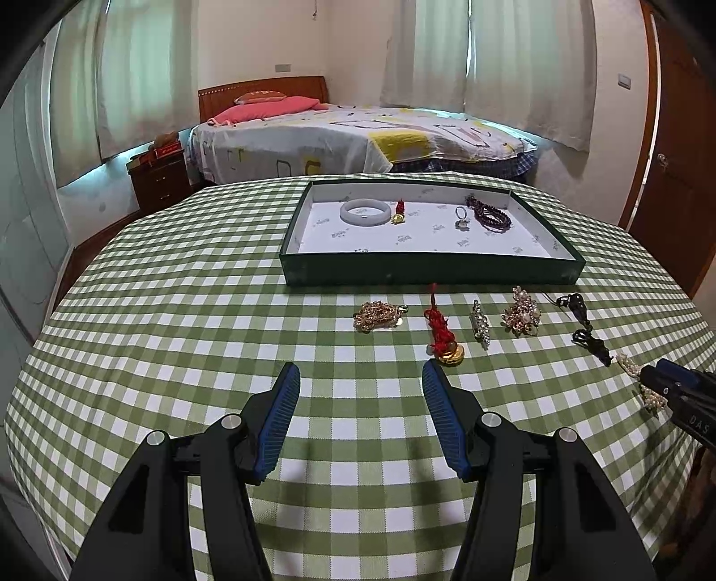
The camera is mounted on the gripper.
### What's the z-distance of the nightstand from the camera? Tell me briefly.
Depth: 1447 mm.

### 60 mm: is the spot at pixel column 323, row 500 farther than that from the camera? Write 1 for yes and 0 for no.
1

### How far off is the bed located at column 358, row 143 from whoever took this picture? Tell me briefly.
Roughly 602 mm.

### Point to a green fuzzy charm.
I can't see the green fuzzy charm here.

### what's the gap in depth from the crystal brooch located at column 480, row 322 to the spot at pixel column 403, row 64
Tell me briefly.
Roughly 1356 mm.

